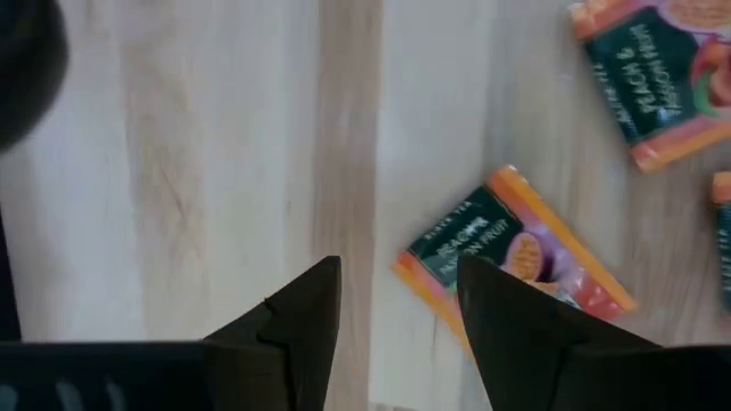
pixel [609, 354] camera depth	4.9 centimeters.
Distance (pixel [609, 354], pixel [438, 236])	10.9 centimeters.
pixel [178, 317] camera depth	20.1 centimeters.
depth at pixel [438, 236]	15.8 centimeters.
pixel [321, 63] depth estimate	15.7 centimeters.
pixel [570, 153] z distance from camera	14.3 centimeters.
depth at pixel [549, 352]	6.1 centimeters.
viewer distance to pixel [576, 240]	14.6 centimeters.
